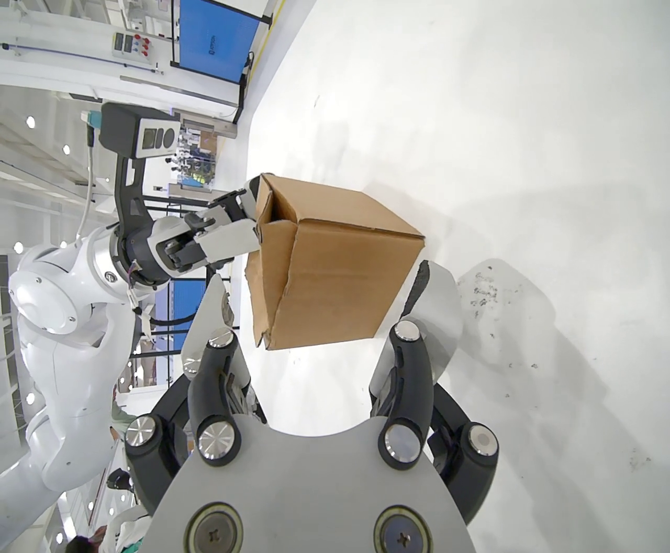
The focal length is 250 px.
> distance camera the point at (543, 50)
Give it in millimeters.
about 86 mm
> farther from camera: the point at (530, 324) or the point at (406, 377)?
the point at (530, 324)
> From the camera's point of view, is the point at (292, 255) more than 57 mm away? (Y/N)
Y
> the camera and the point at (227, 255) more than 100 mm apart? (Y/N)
Y
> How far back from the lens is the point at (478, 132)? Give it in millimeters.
about 114 mm
